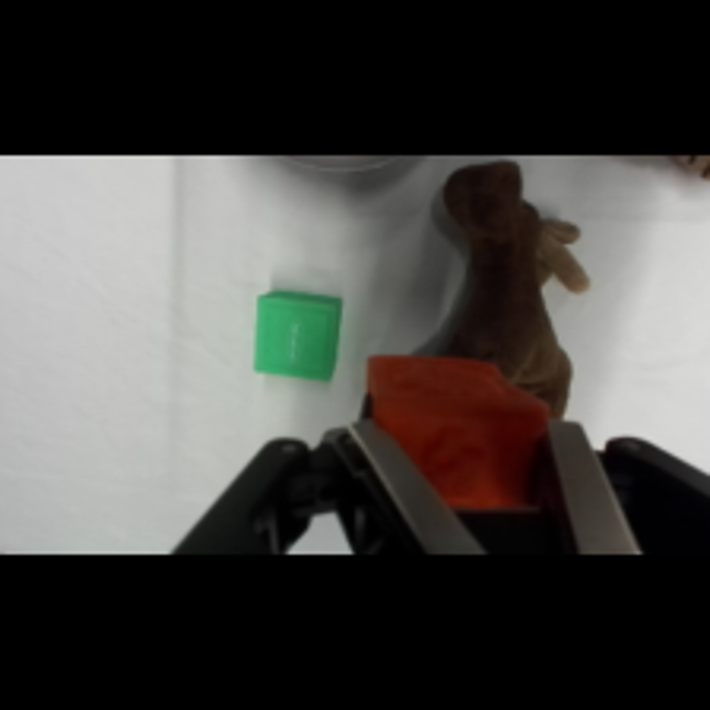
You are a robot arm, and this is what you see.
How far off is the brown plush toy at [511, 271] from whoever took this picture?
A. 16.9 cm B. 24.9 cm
B.
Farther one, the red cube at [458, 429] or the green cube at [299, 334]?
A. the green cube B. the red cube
A.
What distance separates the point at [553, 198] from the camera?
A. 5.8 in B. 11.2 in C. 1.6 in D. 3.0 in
B.
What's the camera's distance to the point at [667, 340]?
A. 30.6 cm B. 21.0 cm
A.
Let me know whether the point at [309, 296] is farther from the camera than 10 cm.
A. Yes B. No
A.
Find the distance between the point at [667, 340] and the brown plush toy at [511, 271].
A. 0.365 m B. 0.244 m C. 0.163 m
C.
